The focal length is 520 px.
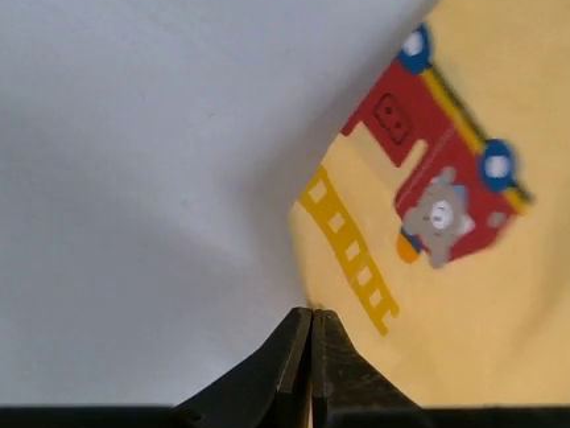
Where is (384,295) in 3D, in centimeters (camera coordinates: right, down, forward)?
(3.8, 3.1, 19.2)

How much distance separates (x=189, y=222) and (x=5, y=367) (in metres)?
0.090

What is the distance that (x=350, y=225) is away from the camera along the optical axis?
19.0 cm

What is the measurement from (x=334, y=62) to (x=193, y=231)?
8.1 centimetres

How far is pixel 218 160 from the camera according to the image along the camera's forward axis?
0.638 ft

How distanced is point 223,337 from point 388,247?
73mm

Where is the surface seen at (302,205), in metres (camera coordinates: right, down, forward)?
(0.007, -0.003, 0.188)

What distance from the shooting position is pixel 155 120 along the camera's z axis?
192 mm

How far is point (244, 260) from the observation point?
199mm

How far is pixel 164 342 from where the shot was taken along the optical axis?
20.2cm

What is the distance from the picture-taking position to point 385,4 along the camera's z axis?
19.0 centimetres

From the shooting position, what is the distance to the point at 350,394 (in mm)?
81

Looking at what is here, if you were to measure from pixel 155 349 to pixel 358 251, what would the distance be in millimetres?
88

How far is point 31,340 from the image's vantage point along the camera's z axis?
200mm

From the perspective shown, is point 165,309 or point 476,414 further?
point 165,309

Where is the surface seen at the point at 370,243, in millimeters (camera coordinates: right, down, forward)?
(32, 11, 191)

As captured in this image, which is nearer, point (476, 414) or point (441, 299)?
point (476, 414)

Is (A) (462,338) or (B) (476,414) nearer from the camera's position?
(B) (476,414)

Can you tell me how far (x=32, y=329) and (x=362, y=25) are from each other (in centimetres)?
16.6

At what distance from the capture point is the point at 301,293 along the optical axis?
0.661ft

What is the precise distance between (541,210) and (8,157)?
0.643 feet
